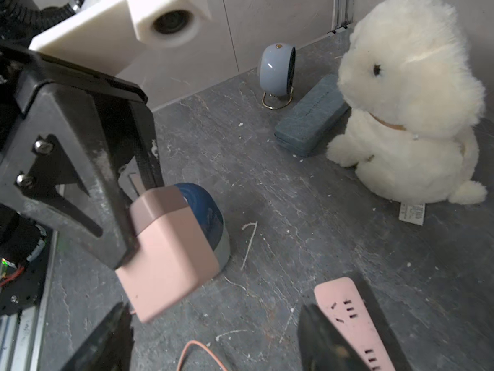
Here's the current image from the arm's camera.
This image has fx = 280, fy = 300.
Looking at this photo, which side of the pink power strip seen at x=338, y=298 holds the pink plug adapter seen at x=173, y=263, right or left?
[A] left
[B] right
A

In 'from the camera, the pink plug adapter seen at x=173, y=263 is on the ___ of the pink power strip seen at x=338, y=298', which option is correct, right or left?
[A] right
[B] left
B

